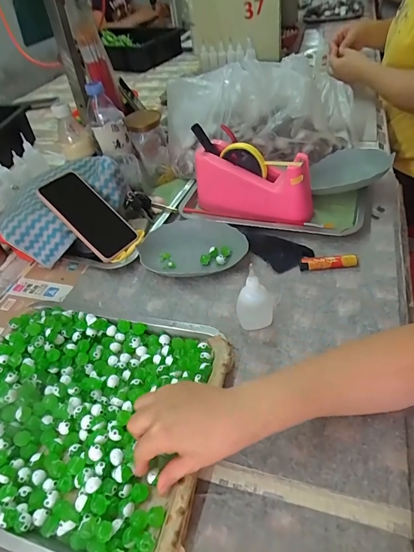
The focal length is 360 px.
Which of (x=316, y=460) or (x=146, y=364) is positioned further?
(x=146, y=364)

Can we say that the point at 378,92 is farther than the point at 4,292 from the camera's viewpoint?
Yes

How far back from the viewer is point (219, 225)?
0.57 metres

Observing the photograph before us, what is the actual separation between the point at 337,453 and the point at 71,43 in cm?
76.3

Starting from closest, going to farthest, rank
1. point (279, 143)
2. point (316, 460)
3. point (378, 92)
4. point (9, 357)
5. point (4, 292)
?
point (316, 460)
point (9, 357)
point (4, 292)
point (279, 143)
point (378, 92)

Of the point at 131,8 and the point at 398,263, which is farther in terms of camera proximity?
the point at 131,8

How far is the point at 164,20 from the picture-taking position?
1.57 meters

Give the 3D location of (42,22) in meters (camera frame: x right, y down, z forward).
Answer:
(-0.285, -0.439, 0.621)

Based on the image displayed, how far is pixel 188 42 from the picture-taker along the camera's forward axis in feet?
4.57

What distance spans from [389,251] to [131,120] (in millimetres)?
499

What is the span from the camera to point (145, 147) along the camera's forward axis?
2.191ft

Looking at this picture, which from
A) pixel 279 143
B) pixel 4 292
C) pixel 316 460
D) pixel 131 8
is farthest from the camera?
pixel 131 8

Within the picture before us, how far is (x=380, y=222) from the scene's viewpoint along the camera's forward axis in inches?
22.30

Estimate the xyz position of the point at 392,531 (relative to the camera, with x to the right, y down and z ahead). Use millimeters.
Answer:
(155, 214, 301)

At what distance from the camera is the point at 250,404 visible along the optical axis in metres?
0.31

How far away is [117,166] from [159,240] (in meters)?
0.15

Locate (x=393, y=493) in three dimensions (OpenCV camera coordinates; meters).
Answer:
(0.166, 0.193, 0.319)

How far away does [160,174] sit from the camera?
2.330ft

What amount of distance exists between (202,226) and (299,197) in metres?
0.16

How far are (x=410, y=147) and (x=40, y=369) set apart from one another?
0.90m

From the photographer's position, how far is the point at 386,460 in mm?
338

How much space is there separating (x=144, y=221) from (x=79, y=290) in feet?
0.55

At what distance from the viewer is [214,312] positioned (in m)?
0.48
